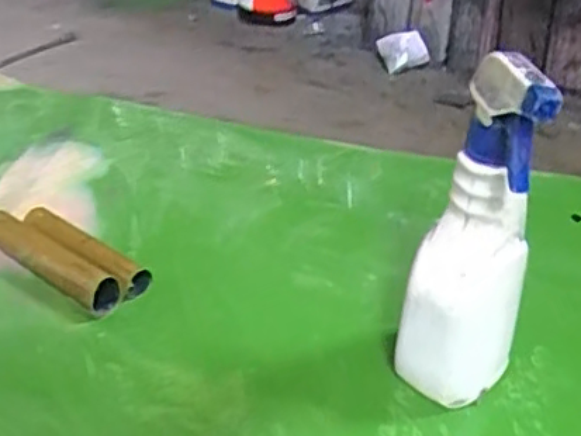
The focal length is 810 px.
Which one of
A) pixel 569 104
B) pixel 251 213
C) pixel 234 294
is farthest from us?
pixel 569 104

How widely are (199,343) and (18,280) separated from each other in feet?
0.510

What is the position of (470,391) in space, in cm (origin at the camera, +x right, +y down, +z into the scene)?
(11.6, 11.2, 51.8)

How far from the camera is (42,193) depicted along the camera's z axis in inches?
30.00

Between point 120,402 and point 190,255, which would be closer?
point 120,402

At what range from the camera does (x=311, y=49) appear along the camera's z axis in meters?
2.124

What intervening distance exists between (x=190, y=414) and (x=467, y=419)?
179 millimetres

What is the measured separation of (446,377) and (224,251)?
0.231m

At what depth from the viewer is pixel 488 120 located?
0.433m

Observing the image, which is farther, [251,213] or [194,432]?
[251,213]

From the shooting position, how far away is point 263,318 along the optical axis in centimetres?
59.2

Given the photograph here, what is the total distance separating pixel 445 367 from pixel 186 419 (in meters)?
0.167

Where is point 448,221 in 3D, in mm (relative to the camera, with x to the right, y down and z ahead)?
(94, 2, 482)

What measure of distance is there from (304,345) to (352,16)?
6.536 ft

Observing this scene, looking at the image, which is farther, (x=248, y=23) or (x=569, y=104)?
(x=248, y=23)

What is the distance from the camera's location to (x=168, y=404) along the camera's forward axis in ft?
1.730

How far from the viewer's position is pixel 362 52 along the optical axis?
2.136 meters

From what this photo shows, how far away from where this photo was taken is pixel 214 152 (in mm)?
789

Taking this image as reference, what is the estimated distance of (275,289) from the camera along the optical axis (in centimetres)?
62.3

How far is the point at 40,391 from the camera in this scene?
542mm

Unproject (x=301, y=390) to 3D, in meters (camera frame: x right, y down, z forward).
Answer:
(0.008, 0.114, 0.538)

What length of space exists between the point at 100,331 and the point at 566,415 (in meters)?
0.326

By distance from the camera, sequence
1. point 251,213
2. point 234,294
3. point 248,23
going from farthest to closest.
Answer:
1. point 248,23
2. point 251,213
3. point 234,294
